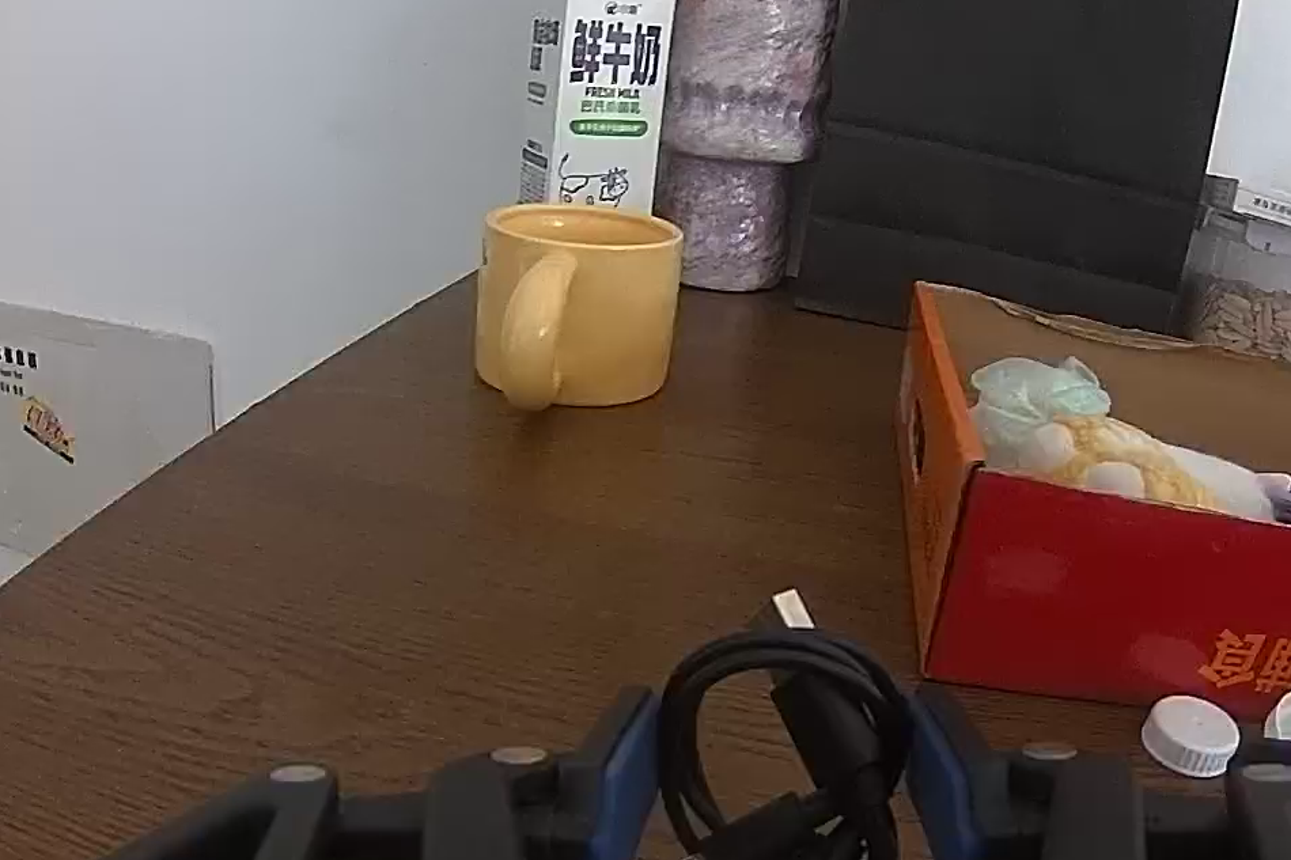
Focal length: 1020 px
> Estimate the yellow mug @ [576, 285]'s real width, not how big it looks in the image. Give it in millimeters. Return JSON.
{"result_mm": 91}
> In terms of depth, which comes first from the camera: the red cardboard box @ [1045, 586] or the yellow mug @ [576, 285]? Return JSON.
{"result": "red cardboard box"}
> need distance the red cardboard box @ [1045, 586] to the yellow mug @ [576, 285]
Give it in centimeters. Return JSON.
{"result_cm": 24.9}
